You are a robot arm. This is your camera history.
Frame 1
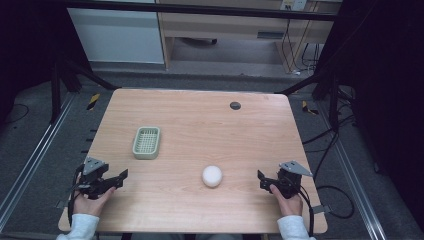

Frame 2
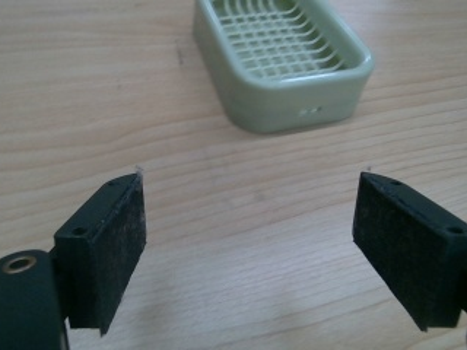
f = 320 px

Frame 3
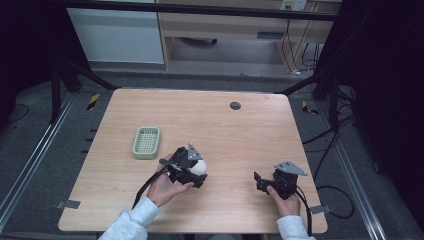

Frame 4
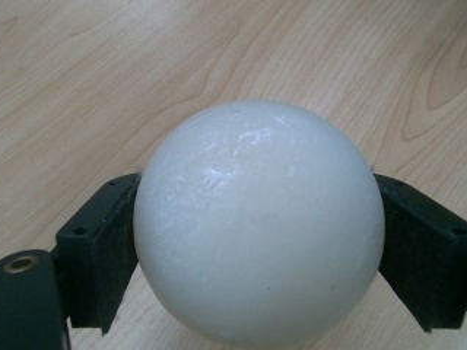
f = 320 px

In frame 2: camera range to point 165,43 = 227 mm
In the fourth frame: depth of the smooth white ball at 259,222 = 69 mm
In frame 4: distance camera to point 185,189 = 72 mm
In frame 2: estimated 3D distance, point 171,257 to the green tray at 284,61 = 136 mm
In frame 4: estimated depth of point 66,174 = 186 mm
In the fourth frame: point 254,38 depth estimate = 219 mm
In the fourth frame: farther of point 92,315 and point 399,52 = point 399,52
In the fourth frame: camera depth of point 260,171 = 71 mm
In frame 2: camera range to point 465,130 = 211 mm
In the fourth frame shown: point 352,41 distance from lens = 215 mm
